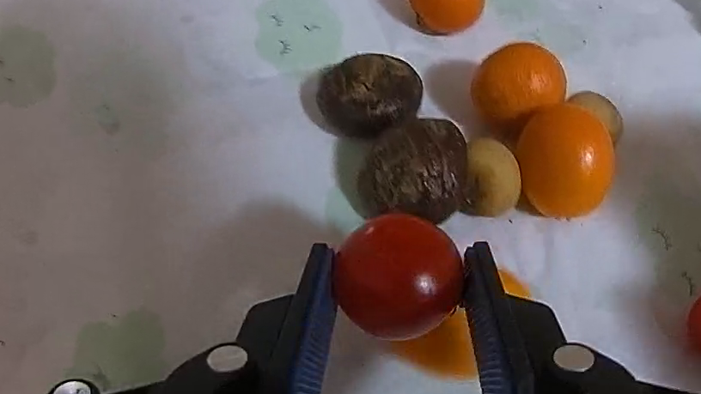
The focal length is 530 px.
**After swapping the red tomato at (398, 271) with the small orange fruit at (565, 151), is the red tomato at (398, 271) on the left or right side of the small orange fruit at (565, 151), as seen by the camera?**
Right.

**If pixel rows were numbered from the bottom of the photo upward, which of the small orange fruit at (565, 151) or the red tomato at (398, 271) would sit on a lower-numbered row?**
The red tomato.

**From the camera's viewpoint, would 'go left of the red tomato at (398, 271)' be a good hint for finding the small orange fruit at (565, 151)?**
No.

**If you swept your eyes up from the bottom edge of the picture, which of the red tomato at (398, 271) or the small orange fruit at (565, 151) would you come to first?**
The red tomato.

